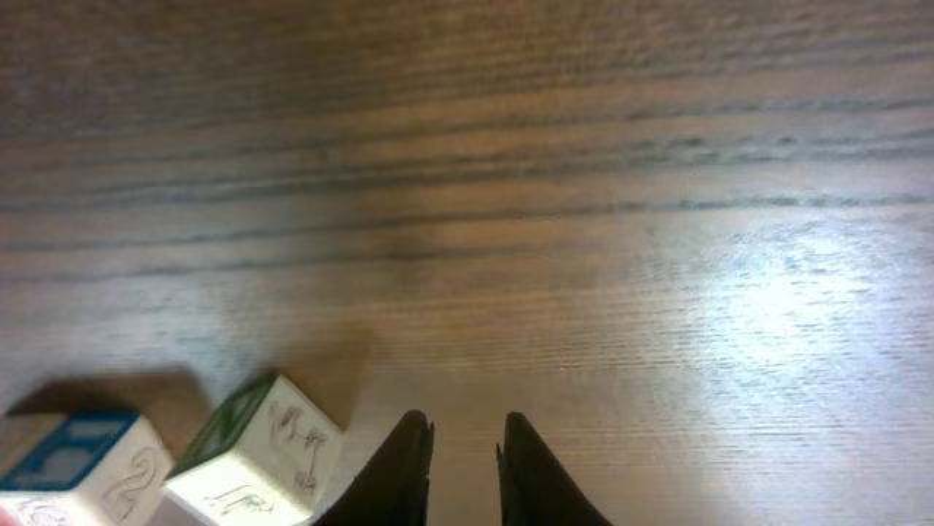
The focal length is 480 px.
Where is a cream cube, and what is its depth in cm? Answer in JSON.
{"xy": [248, 479], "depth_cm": 12.3}
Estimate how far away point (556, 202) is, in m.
0.11
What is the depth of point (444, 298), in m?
0.12
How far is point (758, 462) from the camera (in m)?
0.14
